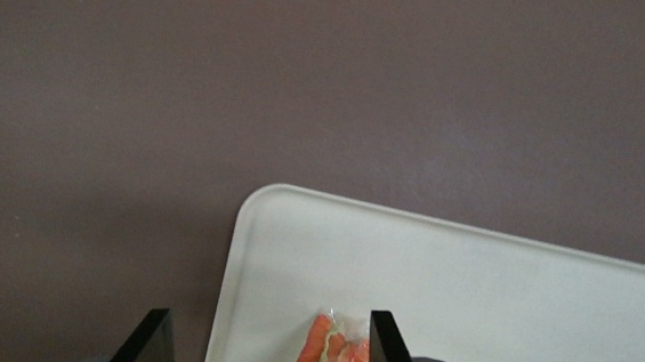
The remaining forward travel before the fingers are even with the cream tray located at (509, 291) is 16 centimeters.
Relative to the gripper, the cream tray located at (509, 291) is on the right.
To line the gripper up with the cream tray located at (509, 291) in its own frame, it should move 17 centimeters to the right and 6 centimeters down.
